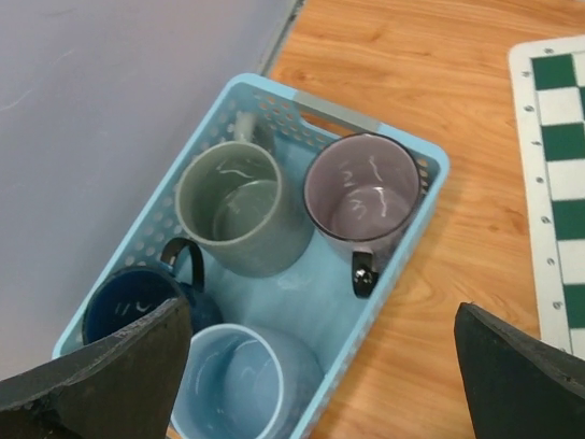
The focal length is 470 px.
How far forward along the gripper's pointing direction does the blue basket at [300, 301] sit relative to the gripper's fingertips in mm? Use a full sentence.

The forward distance from the fingertips along the gripper's pointing direction to the blue basket at [300, 301] is 153 mm.

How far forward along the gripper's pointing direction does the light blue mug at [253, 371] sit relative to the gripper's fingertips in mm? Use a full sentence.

The forward distance from the fingertips along the gripper's pointing direction to the light blue mug at [253, 371] is 98 mm.

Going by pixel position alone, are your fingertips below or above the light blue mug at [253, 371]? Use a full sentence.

The fingertips appear above the light blue mug at [253, 371] in the photo.

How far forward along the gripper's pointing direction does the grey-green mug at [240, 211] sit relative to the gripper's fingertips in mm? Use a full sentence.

The forward distance from the fingertips along the gripper's pointing direction to the grey-green mug at [240, 211] is 231 mm.

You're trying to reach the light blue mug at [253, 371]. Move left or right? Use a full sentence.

To center on the light blue mug at [253, 371], the arm must translate left.

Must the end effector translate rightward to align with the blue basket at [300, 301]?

No.

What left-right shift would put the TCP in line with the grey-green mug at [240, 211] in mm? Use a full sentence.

For the fingers to line up with the grey-green mug at [240, 211], the hand should shift 81 mm left.

